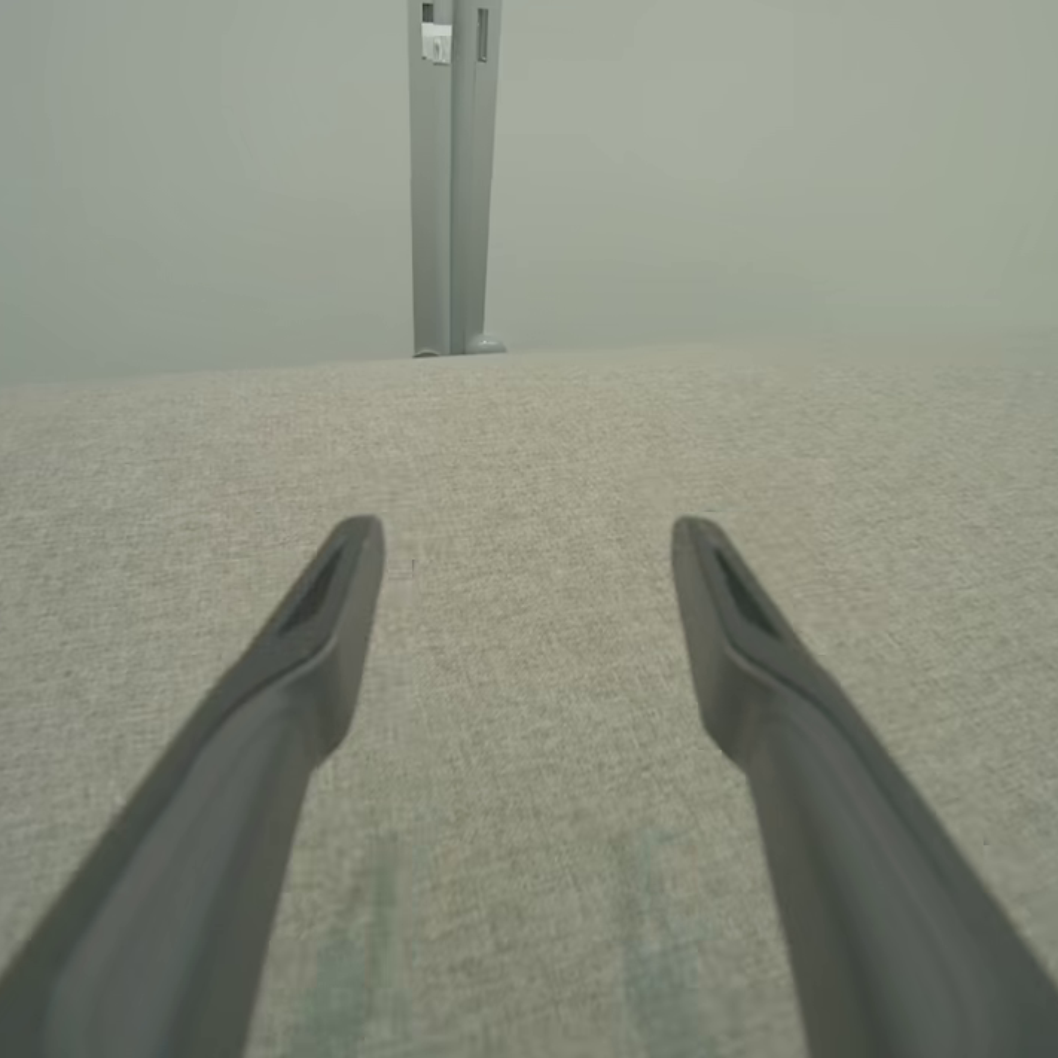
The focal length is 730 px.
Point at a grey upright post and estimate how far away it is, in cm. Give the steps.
Position in the image: (436, 167)
Edges: (410, 172), (493, 172)
Size in pixels = 493 - 410 = 83 px
True size ≈ 7.0 cm
Depth = focal length × true size / size in pixels = 730 × 7.0 / 83 = 61.6 cm
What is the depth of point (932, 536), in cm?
23.6
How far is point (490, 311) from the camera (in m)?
0.681
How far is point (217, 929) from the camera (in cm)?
5.8
